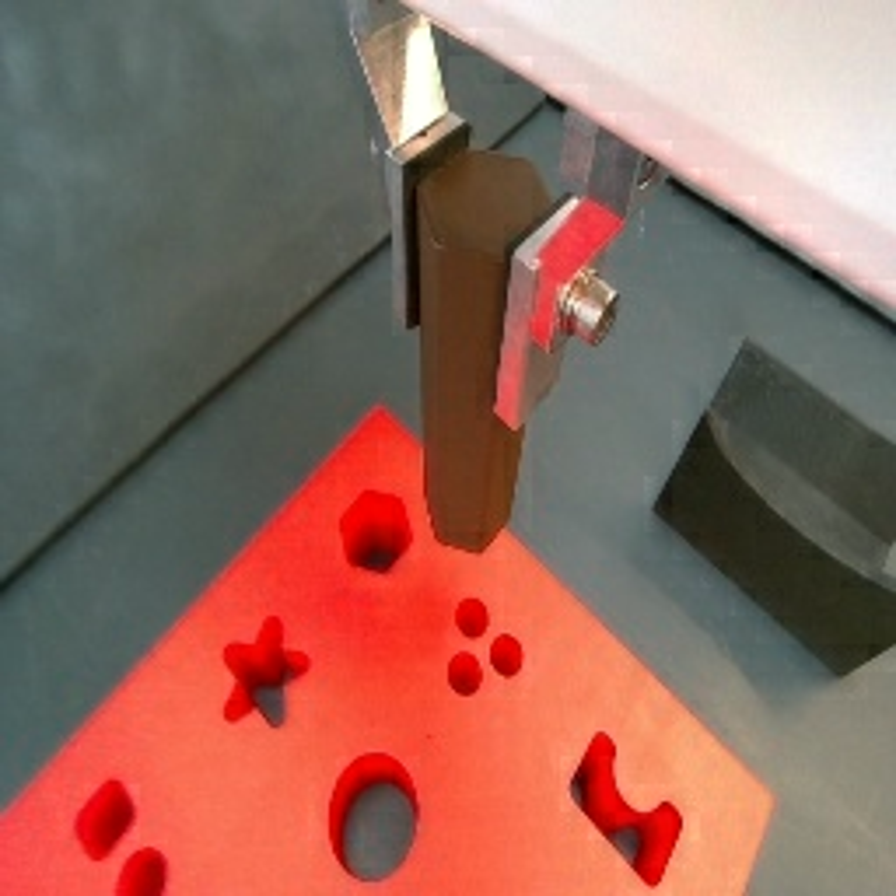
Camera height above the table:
0.29 m
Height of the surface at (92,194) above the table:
0.09 m
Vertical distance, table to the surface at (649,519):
0.00 m
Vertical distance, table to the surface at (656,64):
0.25 m
